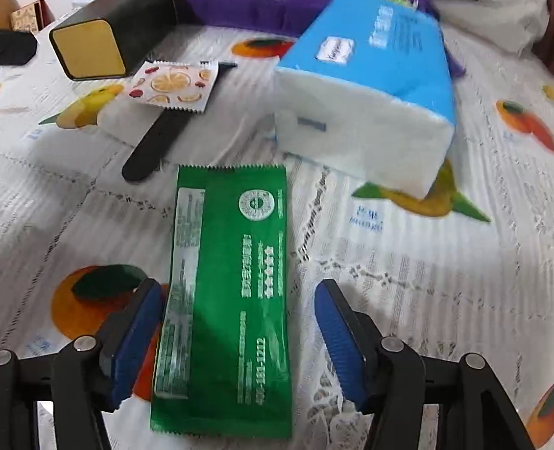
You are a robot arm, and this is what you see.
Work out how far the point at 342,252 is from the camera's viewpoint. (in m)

Roughly 0.136 m.

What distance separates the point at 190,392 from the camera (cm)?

Somewhere near 10.1 cm.

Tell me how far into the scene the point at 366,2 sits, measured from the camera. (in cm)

Around 17.2 cm.

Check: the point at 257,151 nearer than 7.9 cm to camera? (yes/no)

no

